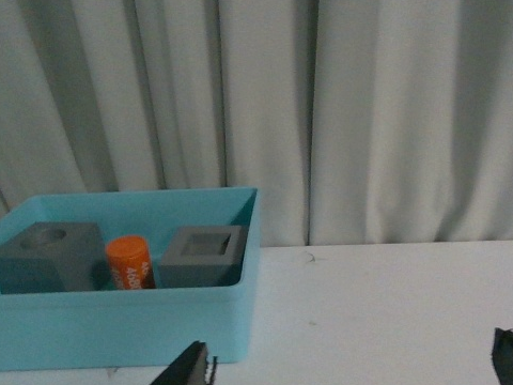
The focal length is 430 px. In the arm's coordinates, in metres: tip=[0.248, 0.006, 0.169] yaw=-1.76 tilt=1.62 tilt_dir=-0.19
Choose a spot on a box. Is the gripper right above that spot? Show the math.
Box: pixel (49, 330)
Spot straight below the gripper: below the picture
Error right in the picture ≈ -0.257 m
Error up in the picture ≈ 0.245 m
Picture right, in the arm's axes = (cos(yaw), sin(yaw)) = (cos(-1.76), sin(-1.76)) = (-0.188, -0.982)
Picture up, in the arm's axes = (-sin(yaw), cos(yaw)) = (0.982, -0.188)
Move = error right * picture right + error up * picture up = -0.257 * (-0.188, -0.982) + 0.245 * (0.982, -0.188) = (0.289, 0.206) m
Target = tip + move = (0.248, 0.006) + (0.289, 0.206) = (0.537, 0.212) m
Length of the move = sqrt(0.289^2 + 0.206^2) = 0.355 m
Lined up (within 0.02 m)? 0.355 >= 0.02, so no
